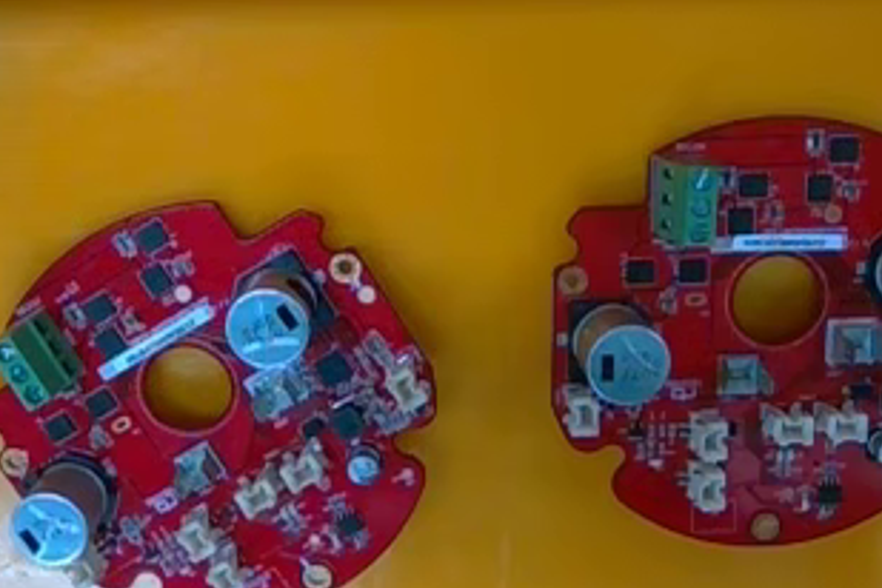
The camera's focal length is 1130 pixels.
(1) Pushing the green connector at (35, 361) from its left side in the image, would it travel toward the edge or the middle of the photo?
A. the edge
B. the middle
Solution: B.
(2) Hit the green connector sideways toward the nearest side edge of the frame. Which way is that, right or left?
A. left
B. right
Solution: A.
